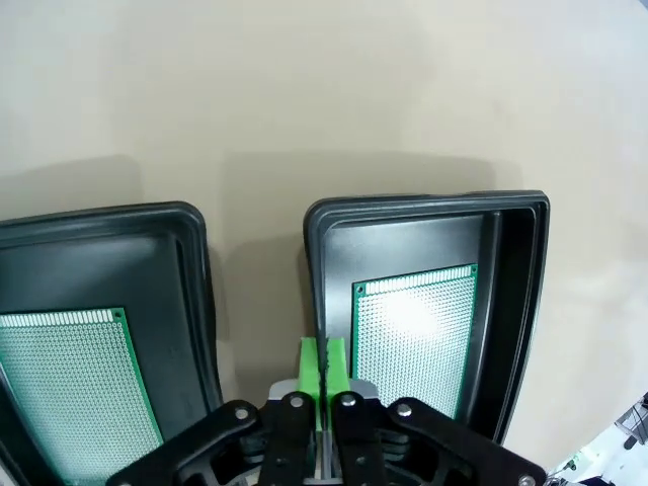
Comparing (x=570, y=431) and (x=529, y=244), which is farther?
(x=570, y=431)

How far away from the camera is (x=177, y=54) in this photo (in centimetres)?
12.4

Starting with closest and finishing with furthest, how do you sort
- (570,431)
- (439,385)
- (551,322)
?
(439,385), (551,322), (570,431)

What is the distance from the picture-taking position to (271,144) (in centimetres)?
14.7

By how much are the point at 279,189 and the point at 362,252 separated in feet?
0.14

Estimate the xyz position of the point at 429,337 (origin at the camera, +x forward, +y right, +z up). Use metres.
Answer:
(0.178, 0.054, -0.046)

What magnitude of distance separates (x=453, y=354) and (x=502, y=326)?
32mm

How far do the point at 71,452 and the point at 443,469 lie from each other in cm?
19.5

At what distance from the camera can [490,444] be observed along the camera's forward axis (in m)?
0.08

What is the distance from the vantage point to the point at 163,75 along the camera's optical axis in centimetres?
12.5

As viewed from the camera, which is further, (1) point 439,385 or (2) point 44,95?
(1) point 439,385

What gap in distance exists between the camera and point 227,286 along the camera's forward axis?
0.16 m

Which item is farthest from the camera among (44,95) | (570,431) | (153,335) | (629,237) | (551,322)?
(570,431)

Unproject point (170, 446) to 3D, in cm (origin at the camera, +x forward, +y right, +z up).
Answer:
(8.1, -4.1, -5.3)

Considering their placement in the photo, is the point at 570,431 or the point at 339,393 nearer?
the point at 339,393

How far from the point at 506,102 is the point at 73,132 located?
0.715ft

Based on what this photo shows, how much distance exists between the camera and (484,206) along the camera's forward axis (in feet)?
0.46

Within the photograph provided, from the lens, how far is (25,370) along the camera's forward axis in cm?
12.9

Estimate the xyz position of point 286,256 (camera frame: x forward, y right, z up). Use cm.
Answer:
(16.1, -1.7, -0.4)

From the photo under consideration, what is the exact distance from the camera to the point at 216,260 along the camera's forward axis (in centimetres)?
15.2

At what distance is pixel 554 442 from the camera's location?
324 millimetres

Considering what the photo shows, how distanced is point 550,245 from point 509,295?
0.08 meters

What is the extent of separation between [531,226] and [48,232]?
20.4 cm
